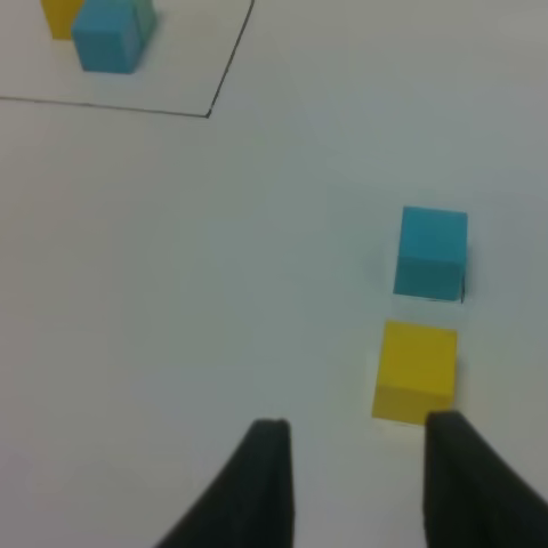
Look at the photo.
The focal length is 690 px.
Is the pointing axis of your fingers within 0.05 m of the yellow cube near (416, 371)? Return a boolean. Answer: false
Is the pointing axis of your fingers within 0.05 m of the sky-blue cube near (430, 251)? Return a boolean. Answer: false
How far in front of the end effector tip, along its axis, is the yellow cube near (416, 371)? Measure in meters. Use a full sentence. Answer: Ignoring sideways offset, the yellow cube near (416, 371) is ahead of the fingertips along the tool axis by 0.218 m.
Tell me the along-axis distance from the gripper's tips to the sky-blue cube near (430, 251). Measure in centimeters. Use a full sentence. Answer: The approach-axis offset between the TCP and the sky-blue cube near (430, 251) is 28.7 cm.
